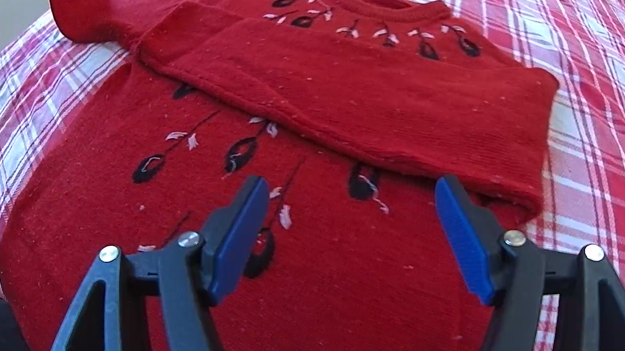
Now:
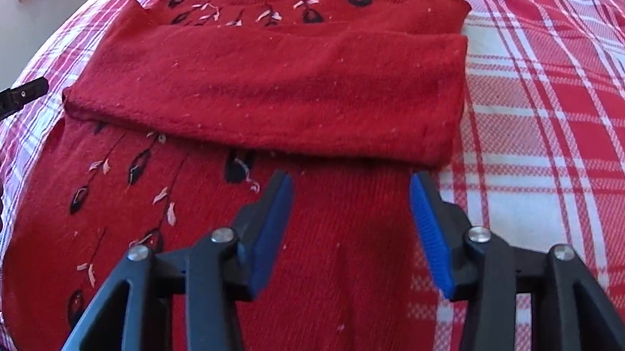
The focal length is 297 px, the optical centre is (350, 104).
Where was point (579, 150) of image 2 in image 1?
[615, 227]
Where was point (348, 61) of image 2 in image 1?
[478, 114]
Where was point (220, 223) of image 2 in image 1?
[343, 237]
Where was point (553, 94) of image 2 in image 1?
[605, 179]
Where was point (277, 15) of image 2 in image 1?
[393, 38]
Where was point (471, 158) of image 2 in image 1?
[549, 217]
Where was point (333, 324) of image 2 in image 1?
[447, 334]
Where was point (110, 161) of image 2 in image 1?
[199, 137]
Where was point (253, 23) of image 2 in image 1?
[371, 37]
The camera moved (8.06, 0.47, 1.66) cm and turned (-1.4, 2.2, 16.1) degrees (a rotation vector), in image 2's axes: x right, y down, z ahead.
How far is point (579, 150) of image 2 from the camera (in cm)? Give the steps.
Same point in image 1: (615, 227)
Lens distortion: too large to triangulate
Estimated depth ≈ 13.9 cm
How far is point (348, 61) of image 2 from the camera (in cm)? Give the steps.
Same point in image 1: (478, 114)
Lens distortion: too large to triangulate
Estimated depth ≈ 17.9 cm
